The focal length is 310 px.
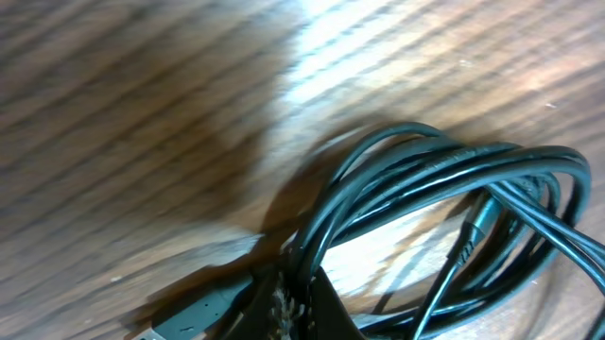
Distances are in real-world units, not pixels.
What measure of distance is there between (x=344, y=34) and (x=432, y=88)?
36 millimetres

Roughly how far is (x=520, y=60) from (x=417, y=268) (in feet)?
0.298

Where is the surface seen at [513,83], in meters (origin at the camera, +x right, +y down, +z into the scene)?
(0.076, -0.032, 0.110)

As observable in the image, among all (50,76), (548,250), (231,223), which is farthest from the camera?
(548,250)

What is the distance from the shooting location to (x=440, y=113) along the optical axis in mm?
107

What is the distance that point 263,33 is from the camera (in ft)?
0.274

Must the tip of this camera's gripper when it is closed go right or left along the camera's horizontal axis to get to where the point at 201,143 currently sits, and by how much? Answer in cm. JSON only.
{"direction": "left", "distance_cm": 2.9}

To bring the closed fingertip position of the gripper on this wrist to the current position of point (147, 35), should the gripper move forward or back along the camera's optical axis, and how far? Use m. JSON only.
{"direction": "back", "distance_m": 0.019}

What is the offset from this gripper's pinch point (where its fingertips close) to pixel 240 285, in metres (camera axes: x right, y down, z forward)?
(-0.021, 0.007, 0.013)

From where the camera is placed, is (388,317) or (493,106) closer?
(493,106)

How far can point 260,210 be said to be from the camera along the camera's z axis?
10.4 cm

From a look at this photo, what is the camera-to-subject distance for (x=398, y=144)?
0.105 meters

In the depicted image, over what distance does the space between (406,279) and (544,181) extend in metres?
0.068

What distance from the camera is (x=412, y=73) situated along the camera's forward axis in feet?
0.325

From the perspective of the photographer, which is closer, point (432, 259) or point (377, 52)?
point (377, 52)

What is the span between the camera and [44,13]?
0.230 ft

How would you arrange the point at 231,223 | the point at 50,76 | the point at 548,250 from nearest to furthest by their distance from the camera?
the point at 50,76 → the point at 231,223 → the point at 548,250

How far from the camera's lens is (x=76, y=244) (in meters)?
0.092

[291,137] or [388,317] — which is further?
[388,317]

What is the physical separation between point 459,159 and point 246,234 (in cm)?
7.7

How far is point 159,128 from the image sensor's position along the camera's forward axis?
0.282 ft

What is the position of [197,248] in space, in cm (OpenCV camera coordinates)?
(-3.6, 2.6, 10.4)

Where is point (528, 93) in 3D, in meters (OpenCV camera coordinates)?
(0.084, -0.029, 0.114)

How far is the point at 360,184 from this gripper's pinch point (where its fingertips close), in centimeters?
3.5

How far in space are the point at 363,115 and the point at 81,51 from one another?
0.260 feet

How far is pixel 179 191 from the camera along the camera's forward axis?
9.4 centimetres

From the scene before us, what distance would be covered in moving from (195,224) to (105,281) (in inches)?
1.39
